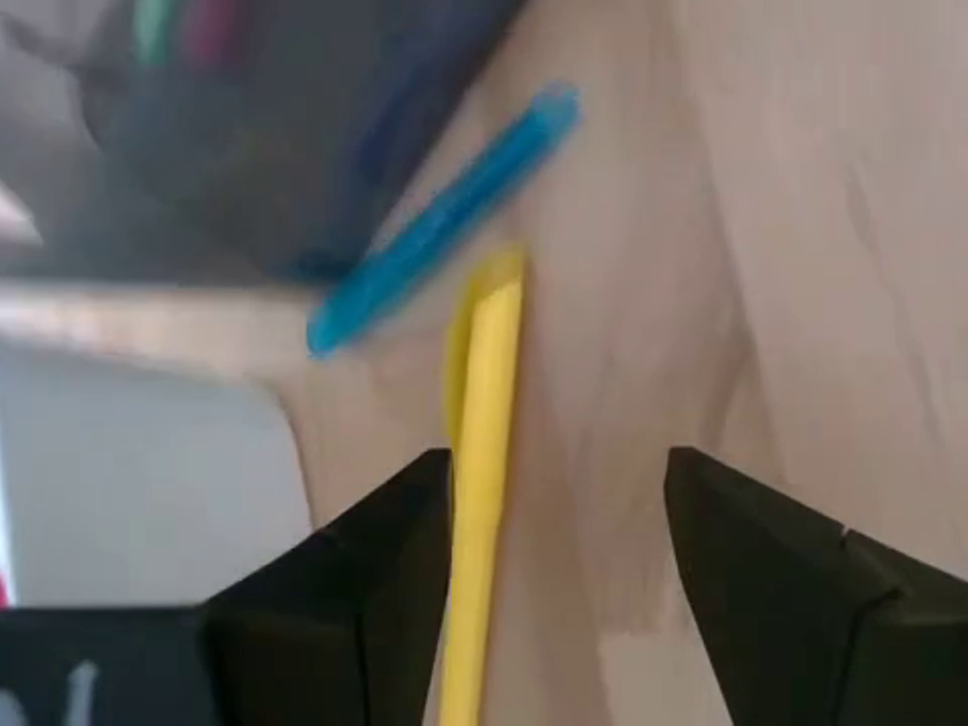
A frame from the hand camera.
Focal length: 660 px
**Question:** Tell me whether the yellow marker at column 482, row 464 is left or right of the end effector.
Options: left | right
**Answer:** left

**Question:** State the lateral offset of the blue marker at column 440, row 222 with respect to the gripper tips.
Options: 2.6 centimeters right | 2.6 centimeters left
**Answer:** 2.6 centimeters left

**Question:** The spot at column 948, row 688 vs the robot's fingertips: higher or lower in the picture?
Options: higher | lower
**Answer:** lower

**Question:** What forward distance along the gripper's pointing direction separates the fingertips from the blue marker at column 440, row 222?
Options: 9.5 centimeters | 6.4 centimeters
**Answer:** 6.4 centimeters

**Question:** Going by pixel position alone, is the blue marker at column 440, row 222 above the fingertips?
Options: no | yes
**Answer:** yes

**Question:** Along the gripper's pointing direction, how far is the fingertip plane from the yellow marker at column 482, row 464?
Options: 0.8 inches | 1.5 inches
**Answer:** 1.5 inches

